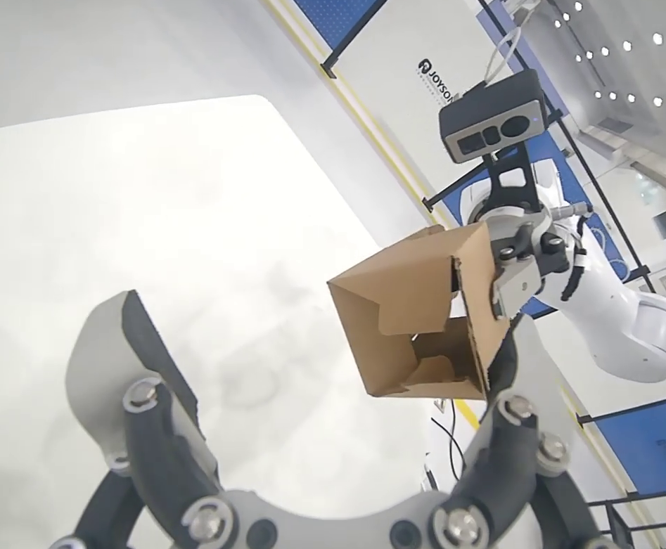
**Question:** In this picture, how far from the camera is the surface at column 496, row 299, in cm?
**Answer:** 18.6

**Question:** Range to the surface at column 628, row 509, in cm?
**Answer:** 286.9

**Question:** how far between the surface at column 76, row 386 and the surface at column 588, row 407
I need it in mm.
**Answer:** 4486

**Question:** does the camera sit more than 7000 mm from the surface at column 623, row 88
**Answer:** No.

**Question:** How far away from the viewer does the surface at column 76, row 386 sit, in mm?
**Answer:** 74

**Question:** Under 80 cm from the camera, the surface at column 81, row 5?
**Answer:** No.

